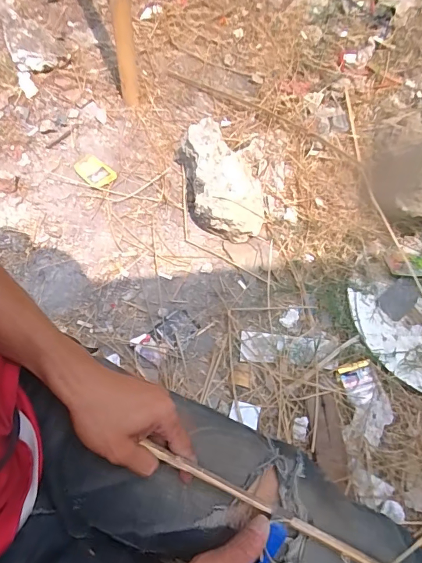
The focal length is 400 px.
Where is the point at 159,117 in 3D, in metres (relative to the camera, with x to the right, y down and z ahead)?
(-0.141, -0.447, 1.062)

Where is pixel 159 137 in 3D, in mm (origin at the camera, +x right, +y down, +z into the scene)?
(-137, -380, 1028)

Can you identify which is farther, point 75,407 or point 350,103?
point 350,103

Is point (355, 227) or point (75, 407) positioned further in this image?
point (355, 227)

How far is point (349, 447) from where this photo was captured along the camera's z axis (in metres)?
0.734

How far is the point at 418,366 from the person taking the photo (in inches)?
31.12

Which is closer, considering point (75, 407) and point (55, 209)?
point (75, 407)

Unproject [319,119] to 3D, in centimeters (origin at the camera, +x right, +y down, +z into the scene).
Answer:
(29.2, -43.9, 107.1)

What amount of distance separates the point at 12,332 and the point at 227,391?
48.4cm

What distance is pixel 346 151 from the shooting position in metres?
1.020

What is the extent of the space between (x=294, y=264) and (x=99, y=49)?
32.96 inches

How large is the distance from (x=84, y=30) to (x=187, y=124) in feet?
1.519

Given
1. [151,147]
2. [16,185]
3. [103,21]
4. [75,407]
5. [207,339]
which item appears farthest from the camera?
[103,21]

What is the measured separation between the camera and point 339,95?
3.656 ft

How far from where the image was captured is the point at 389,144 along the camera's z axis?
3.338ft

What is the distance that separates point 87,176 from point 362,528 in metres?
0.875

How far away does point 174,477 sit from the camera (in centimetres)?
40.0

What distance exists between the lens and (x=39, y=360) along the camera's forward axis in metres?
0.356

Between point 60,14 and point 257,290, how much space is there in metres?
1.053

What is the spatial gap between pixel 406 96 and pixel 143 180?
0.815 m

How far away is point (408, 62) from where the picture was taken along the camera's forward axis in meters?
1.192

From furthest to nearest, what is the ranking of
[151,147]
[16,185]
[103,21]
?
[103,21]
[151,147]
[16,185]

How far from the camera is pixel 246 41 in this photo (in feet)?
3.940
